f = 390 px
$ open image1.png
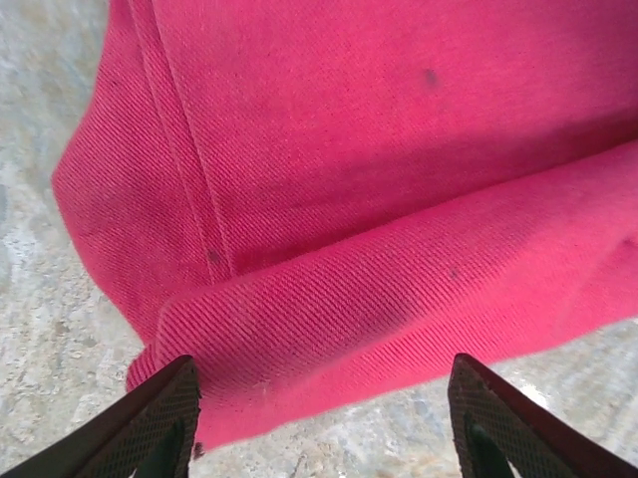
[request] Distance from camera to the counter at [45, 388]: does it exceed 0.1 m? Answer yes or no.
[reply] Yes
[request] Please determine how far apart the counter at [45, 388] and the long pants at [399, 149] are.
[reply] 0.189 m
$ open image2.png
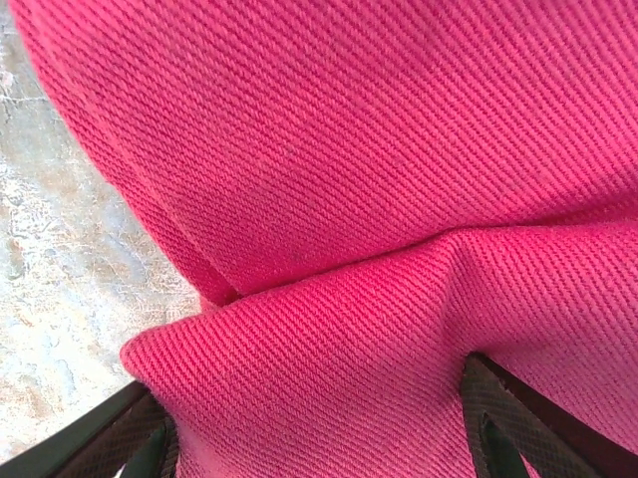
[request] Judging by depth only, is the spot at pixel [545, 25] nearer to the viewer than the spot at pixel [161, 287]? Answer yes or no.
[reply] Yes
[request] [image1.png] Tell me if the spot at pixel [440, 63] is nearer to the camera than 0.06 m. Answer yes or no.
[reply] No
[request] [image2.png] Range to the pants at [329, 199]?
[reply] 0.081 m
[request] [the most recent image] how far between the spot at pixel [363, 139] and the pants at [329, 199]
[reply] 0.014 m
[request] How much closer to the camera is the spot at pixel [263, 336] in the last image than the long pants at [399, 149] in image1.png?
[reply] 0.061 m
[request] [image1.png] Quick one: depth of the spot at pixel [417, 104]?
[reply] 0.139 m
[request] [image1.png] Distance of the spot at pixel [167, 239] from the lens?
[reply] 0.145 m
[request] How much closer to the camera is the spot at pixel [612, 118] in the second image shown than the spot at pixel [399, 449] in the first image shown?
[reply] 0.117 m
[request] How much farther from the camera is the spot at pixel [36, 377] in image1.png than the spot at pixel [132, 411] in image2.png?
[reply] 0.107 m
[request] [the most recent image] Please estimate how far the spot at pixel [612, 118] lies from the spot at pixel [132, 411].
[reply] 0.107 m
